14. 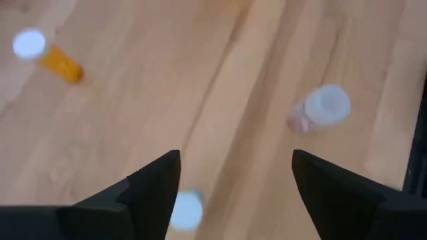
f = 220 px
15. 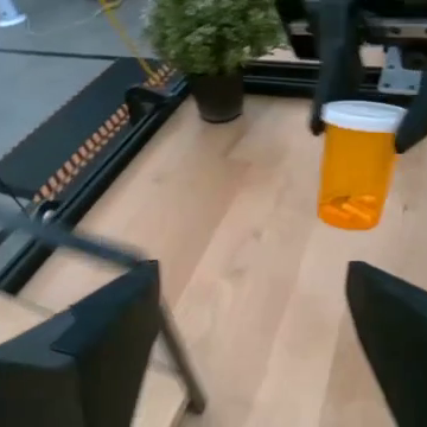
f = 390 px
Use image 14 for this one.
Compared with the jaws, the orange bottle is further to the left in the image.
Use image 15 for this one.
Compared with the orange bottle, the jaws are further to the left in the image.
